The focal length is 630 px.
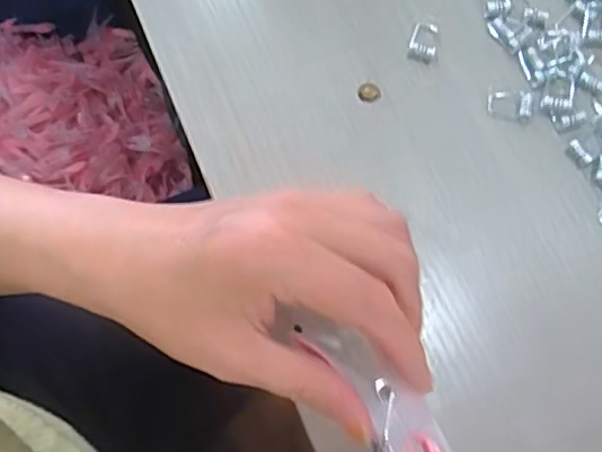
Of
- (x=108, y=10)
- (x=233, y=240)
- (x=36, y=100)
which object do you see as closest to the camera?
(x=233, y=240)

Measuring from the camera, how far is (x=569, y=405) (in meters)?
0.278

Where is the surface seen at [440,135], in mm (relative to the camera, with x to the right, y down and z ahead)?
(71, -46, 320)

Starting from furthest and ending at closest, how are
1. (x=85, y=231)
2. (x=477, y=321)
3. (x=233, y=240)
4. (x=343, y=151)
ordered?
(x=343, y=151) > (x=477, y=321) > (x=85, y=231) > (x=233, y=240)

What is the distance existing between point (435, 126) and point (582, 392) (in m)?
0.143

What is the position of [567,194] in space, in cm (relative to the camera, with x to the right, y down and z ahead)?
(13.2, -1.6, 31.0)

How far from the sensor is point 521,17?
34.0 centimetres

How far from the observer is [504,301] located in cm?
29.3

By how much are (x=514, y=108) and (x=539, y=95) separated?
0.049 feet

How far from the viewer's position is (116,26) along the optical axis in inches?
43.74

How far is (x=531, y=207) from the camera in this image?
308 millimetres

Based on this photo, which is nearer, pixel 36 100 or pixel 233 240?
pixel 233 240

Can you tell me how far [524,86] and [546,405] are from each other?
15.9 cm

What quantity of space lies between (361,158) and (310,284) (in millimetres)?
119

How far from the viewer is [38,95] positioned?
99.4cm

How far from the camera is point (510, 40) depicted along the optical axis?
33.5 cm

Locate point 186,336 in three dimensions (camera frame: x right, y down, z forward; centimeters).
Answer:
(-4.2, 4.1, 23.6)

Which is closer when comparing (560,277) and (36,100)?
(560,277)

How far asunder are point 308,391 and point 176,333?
5.4 cm

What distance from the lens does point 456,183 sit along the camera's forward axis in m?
0.311

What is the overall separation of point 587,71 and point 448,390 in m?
0.182

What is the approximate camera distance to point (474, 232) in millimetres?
303
